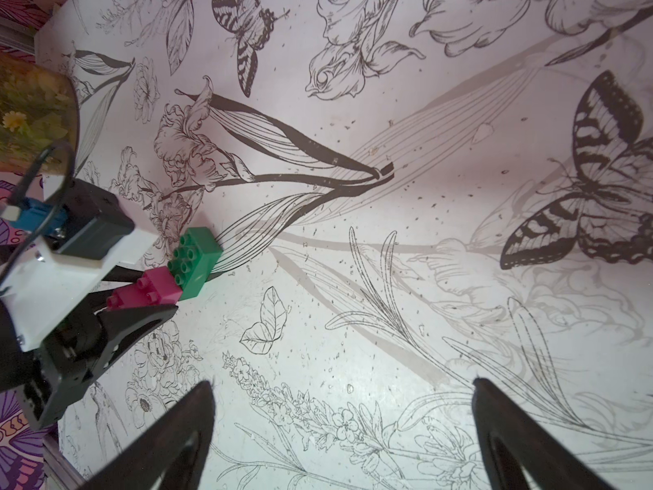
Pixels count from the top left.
How far is pixel [176, 132] from where the picture was taken?
A) 29.2 cm
B) 13.9 cm
C) 61.3 cm
D) 6.6 cm
=> A
I want the depth gap: how far behind pixel [489, 387] is pixel [393, 120]?
A) 17.4 cm
B) 36.7 cm
C) 77.4 cm
D) 8.3 cm
=> D
Pixel [381, 87] or pixel [652, 264]: which one is farther away from the camera?
A) pixel [381, 87]
B) pixel [652, 264]
=> A
